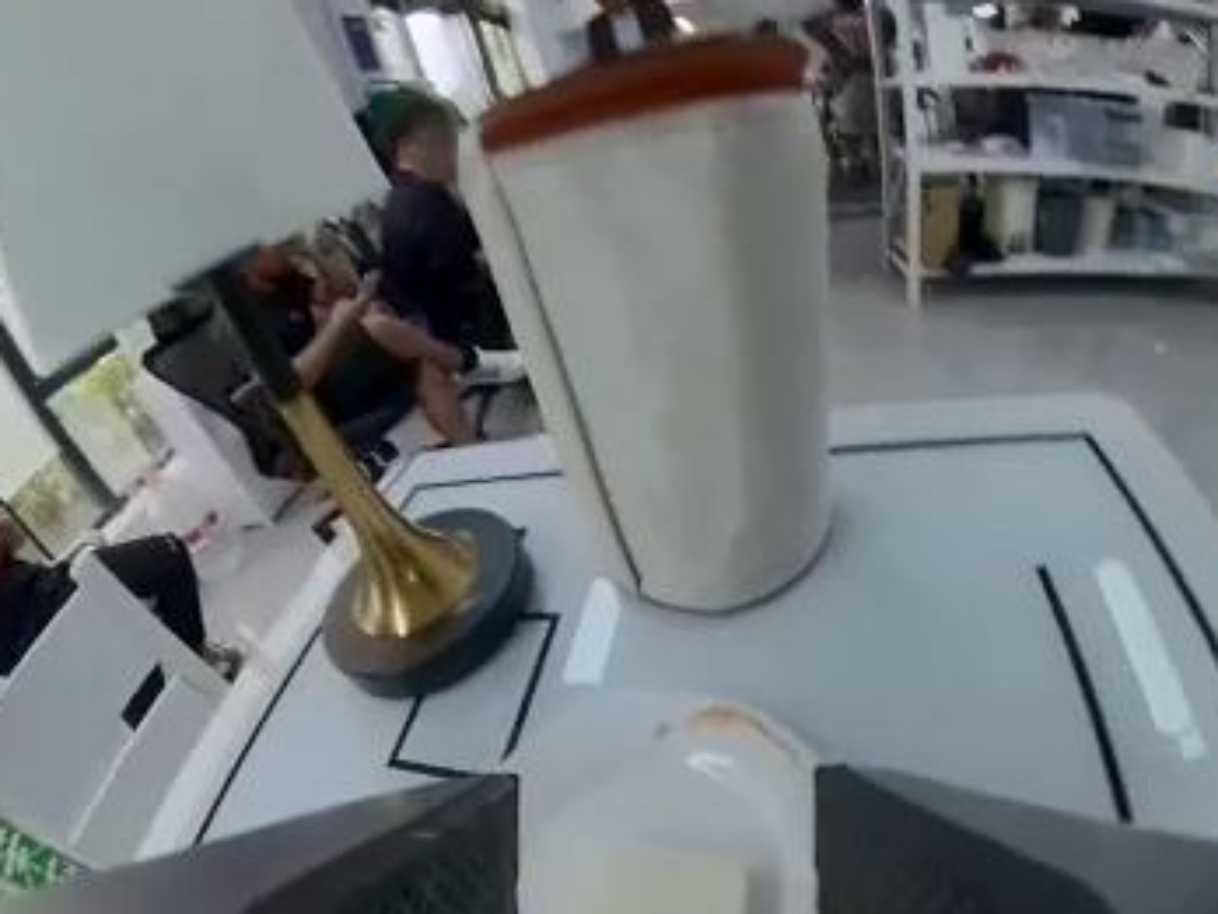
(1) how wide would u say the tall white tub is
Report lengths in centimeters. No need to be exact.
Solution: 12 cm
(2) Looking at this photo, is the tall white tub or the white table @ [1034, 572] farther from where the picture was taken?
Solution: the white table
